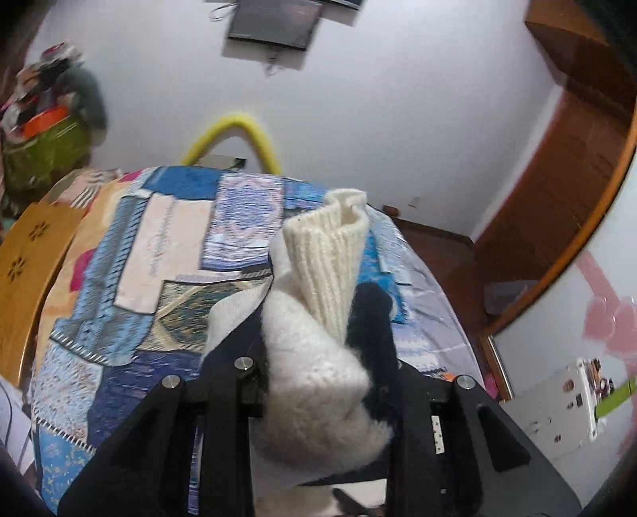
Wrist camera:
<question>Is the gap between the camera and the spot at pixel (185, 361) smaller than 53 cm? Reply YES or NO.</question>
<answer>YES.</answer>
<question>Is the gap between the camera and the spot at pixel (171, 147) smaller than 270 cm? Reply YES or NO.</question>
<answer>YES.</answer>
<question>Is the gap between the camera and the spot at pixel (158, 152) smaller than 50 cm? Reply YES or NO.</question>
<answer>NO.</answer>
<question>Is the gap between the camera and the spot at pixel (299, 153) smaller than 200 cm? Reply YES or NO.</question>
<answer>YES.</answer>
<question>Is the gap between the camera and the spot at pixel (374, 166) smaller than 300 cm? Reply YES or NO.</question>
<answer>YES.</answer>
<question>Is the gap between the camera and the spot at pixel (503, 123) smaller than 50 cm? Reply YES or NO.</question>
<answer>NO.</answer>
